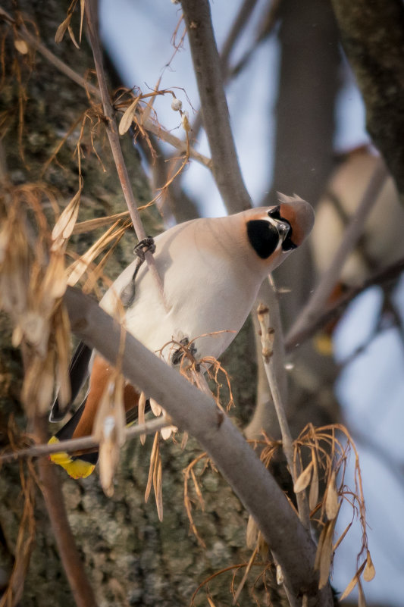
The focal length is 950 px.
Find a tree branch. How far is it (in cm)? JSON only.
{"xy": [339, 254], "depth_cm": 61.3}
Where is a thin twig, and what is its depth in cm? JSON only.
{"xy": [280, 408], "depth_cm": 42.9}
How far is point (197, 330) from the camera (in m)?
0.479
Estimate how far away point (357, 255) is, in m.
0.615
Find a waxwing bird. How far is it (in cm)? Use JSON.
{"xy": [191, 299], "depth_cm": 47.6}
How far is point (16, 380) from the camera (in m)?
0.575
